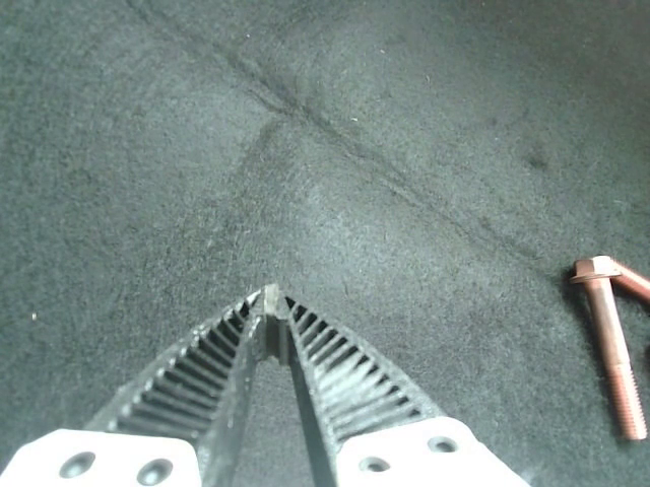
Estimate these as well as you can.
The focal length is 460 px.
What's the camera depth reading for the spot at column 352, row 165? Use m. No need to be exact. Reply in plain English. Answer: It's 0.19 metres away.
What's the camera depth reading for the spot at column 519, row 221? Use m. No need to be exact. Reply in plain English. Answer: It's 0.21 metres away.
What's the camera depth reading for the spot at column 434, row 144? Use m. No need to be exact. Reply in plain English. Answer: It's 0.21 metres away.
